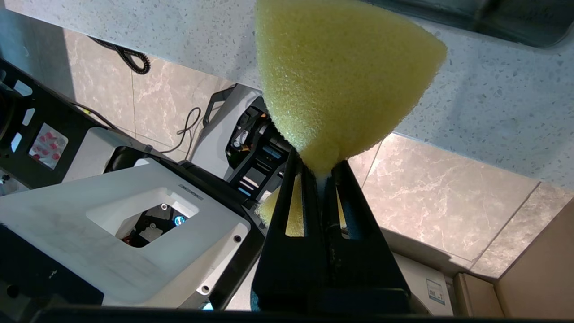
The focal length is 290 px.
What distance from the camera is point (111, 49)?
54.05 inches

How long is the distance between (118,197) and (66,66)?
5.448 ft

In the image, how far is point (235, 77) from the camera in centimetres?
31.2

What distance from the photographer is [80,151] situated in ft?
1.427

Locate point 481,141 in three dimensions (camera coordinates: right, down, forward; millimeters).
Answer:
(177, -18, 262)

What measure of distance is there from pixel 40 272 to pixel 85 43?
5.325 ft

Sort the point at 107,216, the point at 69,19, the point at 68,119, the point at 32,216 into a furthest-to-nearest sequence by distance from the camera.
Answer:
the point at 68,119, the point at 69,19, the point at 107,216, the point at 32,216

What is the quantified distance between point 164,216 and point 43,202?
0.220 metres

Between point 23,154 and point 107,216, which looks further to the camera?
point 23,154

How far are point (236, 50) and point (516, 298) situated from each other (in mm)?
1428

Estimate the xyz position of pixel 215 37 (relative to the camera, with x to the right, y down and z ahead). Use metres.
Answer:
(-0.074, -0.127, 0.299)

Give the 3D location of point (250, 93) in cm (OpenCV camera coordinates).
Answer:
(-12.8, -23.3, 100.2)

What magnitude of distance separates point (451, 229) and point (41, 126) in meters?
1.386

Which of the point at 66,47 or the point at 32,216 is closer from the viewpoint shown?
the point at 32,216

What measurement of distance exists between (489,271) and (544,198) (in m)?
0.399

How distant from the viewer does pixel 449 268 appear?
4.318ft

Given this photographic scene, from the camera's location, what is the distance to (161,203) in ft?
1.373

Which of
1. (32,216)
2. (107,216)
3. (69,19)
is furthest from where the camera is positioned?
(69,19)

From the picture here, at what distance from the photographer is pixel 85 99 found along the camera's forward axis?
1581 millimetres

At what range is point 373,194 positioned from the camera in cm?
128.2

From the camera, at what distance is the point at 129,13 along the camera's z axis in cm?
31.8

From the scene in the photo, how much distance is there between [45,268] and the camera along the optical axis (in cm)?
19.5
